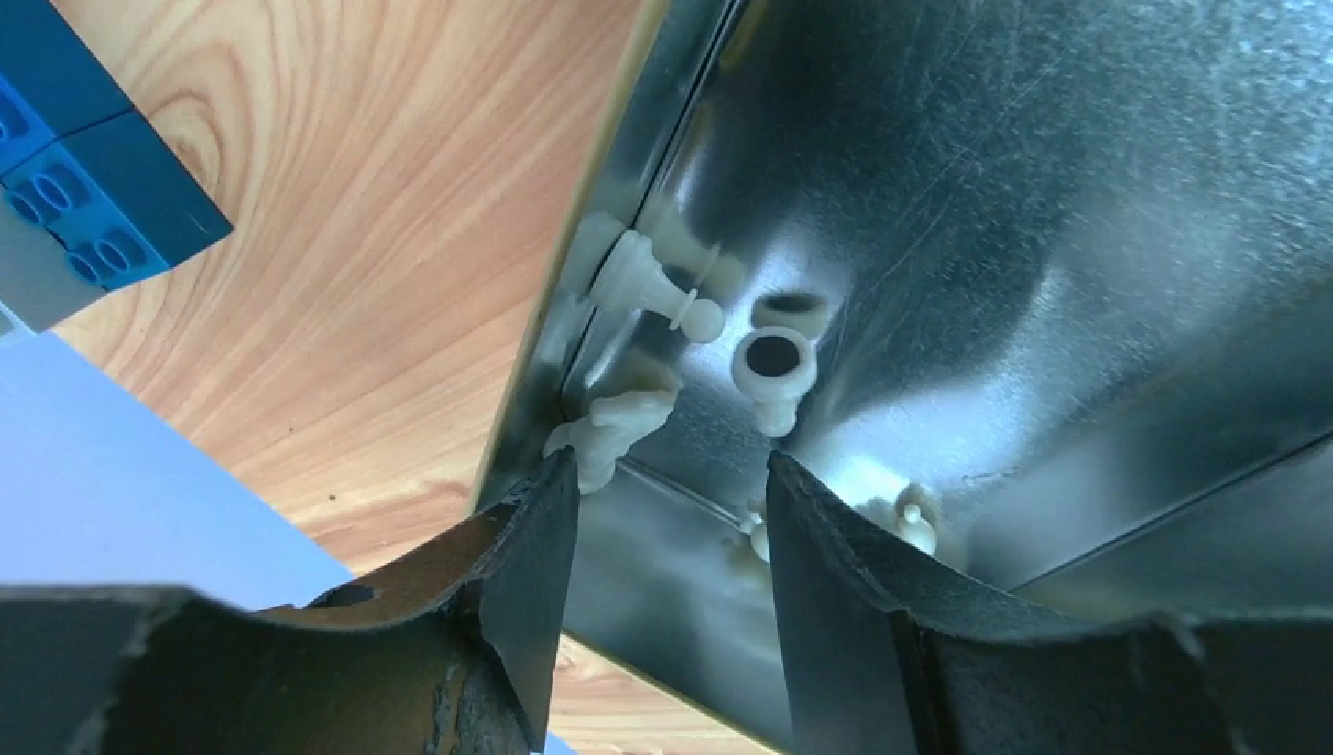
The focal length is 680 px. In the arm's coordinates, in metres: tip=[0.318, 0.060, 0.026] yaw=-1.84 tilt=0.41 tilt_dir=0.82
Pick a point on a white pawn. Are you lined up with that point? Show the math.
White pawn: pixel (631, 287)
Going straight down, the gripper lands at: (699, 413)
Offset right in the image ≈ -0.015 m
Offset up in the image ≈ 0.035 m
Image right, in the arm's axes = (cos(yaw), sin(yaw)) = (cos(-1.84), sin(-1.84)) = (-0.266, -0.964)
Image up, in the arm's axes = (-sin(yaw), cos(yaw)) = (0.964, -0.266)
Move = offset right * image right + offset up * image up = -0.015 * (-0.266, -0.964) + 0.035 * (0.964, -0.266) = (0.038, 0.005) m
Goal = tip + move = (0.318, 0.060) + (0.038, 0.005) = (0.356, 0.065) m
Distance to move = sqrt(0.038^2 + 0.005^2) = 0.038 m
Lined up (within 0.02 m)? 0.038 >= 0.02, so no
